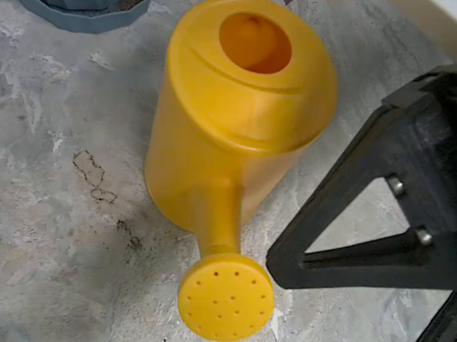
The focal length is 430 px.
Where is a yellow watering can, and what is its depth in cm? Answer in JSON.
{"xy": [248, 88], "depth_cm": 20.0}
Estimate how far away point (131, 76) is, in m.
0.352
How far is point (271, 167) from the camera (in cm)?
22.2
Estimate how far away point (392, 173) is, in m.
0.149
